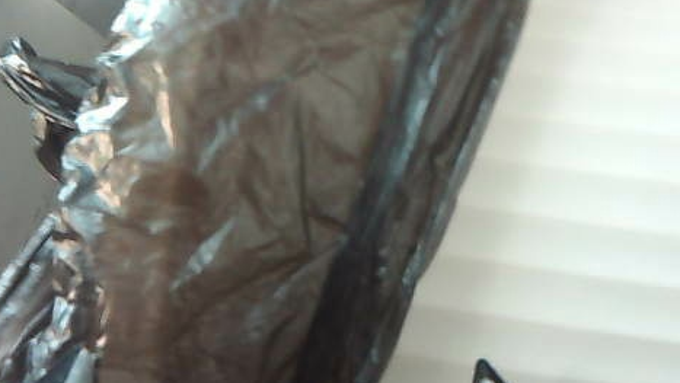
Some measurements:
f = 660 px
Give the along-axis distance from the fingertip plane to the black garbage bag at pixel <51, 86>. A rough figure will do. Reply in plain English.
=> In the gripper's forward direction, the gap from the tips to the black garbage bag at pixel <51, 86> measures 11 cm.
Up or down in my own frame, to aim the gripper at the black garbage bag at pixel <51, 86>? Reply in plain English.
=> To aim directly at the black garbage bag at pixel <51, 86>, the end effector must shift, in its own frame, down.
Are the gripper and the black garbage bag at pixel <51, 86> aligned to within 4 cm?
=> No
